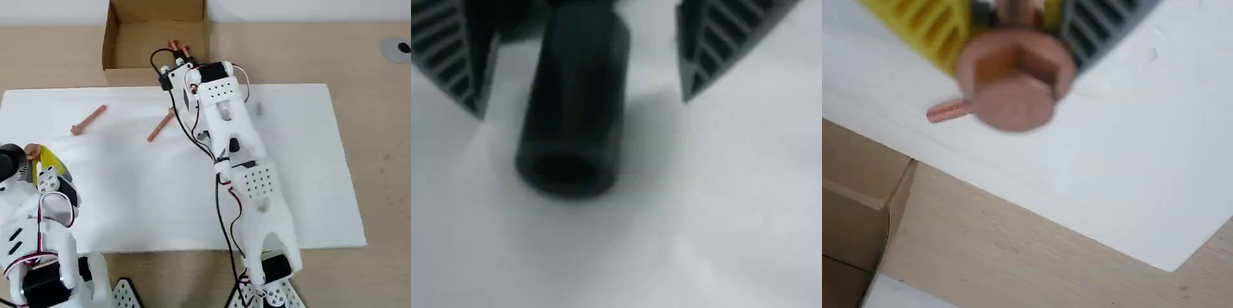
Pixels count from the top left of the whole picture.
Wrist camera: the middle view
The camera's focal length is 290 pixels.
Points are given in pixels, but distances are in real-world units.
The estimated distance from the spot at pixel (694, 52) to the spot at pixel (716, 35) is 0.8 cm.
The estimated distance from the spot at pixel (732, 55) to the spot at pixel (720, 32) is 0.7 cm.
The estimated distance from the spot at pixel (703, 35) to the spot at pixel (696, 80) is 1.8 cm.
The spot at pixel (716, 35) is at a depth of 7.3 cm.
Along the camera's viewing axis, the spot at pixel (720, 32) is 7.2 cm out.
The camera depth at the spot at pixel (703, 35) is 7.4 cm.
Relative to the camera, the spot at pixel (694, 52) sits at a depth of 8.0 cm.
From where the picture was taken, the spot at pixel (696, 80) is about 9.0 cm away.
